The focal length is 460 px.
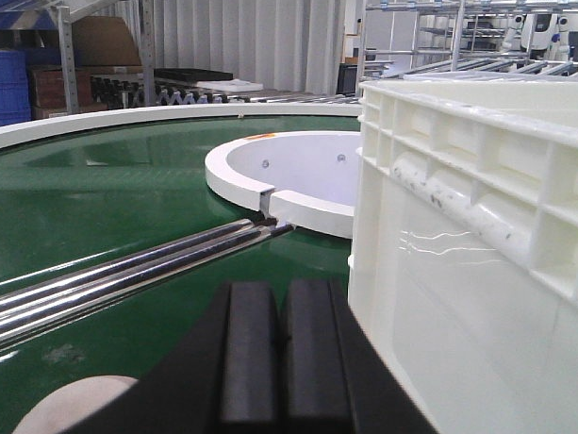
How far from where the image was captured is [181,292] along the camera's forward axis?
0.50 metres

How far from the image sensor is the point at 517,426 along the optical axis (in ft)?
0.75

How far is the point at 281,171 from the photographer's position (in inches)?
42.21

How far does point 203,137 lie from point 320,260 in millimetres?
755

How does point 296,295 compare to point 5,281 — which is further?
point 5,281

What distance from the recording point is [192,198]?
2.533 ft

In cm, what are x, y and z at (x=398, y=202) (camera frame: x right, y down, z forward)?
(7.5, -1.0, 32.1)

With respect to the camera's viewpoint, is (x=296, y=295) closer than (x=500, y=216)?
Yes

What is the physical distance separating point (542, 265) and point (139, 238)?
1.726 ft

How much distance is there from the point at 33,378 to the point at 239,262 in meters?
0.25

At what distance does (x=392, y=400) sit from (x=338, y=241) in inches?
22.00

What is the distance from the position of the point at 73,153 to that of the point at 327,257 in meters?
0.70

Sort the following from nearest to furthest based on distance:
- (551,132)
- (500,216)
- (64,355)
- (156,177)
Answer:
(551,132) < (500,216) < (64,355) < (156,177)

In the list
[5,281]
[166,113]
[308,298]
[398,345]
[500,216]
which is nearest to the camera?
[308,298]

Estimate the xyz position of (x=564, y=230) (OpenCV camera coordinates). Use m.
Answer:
(0.101, 0.005, 0.176)

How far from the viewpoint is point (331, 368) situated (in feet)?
0.28

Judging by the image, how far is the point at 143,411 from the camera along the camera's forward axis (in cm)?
7.0

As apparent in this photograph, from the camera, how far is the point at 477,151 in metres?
0.22

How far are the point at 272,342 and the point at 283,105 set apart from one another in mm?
1680

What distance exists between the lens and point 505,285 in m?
0.22

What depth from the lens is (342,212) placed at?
615mm

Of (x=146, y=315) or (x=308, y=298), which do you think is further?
(x=146, y=315)

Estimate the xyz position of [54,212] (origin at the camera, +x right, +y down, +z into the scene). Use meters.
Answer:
(-0.349, -0.006, 0.691)
